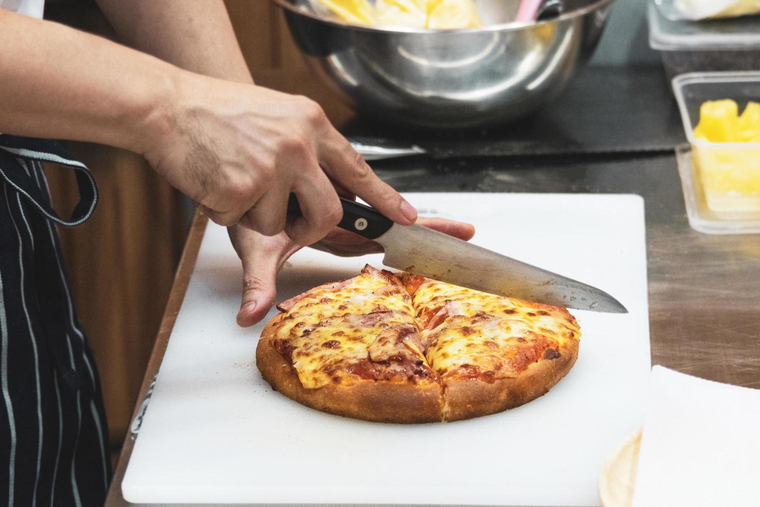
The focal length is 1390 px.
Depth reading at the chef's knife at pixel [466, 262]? 98.6 centimetres
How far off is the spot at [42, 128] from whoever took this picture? 83.1 centimetres
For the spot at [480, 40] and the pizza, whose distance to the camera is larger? the spot at [480, 40]
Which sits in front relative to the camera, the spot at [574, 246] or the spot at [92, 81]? the spot at [92, 81]
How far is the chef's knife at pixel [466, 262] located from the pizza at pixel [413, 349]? 8.2 centimetres
